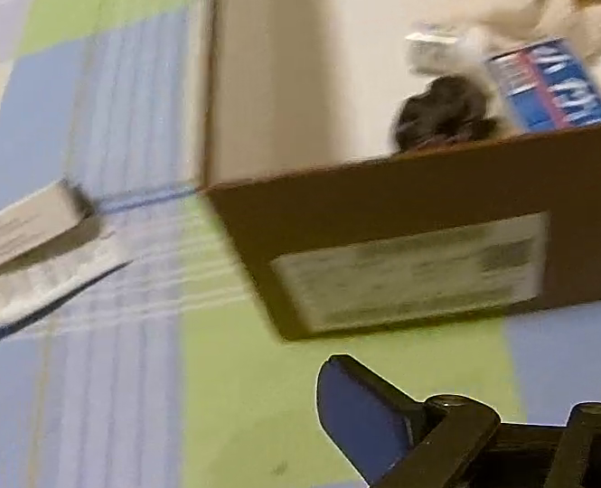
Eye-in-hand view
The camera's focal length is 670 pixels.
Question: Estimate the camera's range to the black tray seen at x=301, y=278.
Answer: Black tray not visible

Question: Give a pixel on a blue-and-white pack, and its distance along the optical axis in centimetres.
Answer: x=549, y=93, 32.2cm

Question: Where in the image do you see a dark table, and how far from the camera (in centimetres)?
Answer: Not in view

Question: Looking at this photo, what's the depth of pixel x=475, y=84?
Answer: Approximately 32.6cm

